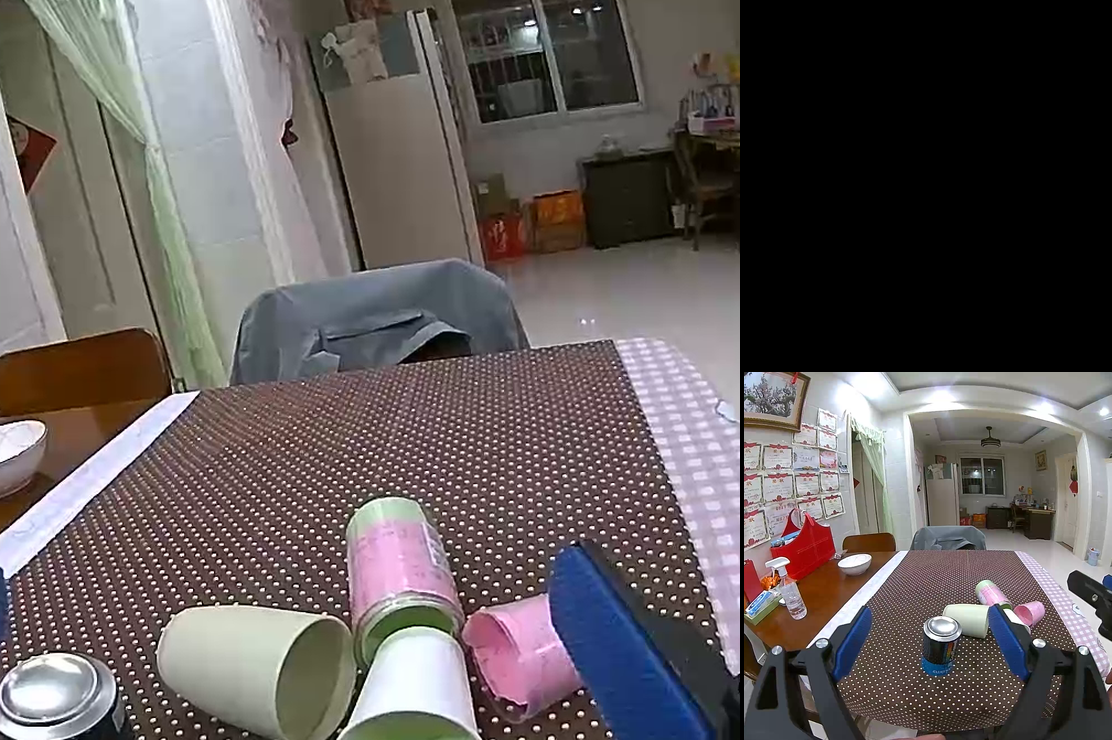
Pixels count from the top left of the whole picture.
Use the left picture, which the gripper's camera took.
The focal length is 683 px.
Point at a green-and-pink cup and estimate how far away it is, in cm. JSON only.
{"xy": [403, 573], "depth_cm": 38.5}
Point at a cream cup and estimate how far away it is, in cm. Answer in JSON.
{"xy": [259, 673], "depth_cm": 32.7}
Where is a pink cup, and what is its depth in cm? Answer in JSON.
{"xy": [518, 656], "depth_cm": 30.8}
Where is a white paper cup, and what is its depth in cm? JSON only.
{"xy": [414, 728], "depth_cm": 29.8}
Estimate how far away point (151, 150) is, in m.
2.480
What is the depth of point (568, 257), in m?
4.365
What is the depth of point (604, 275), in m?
3.756
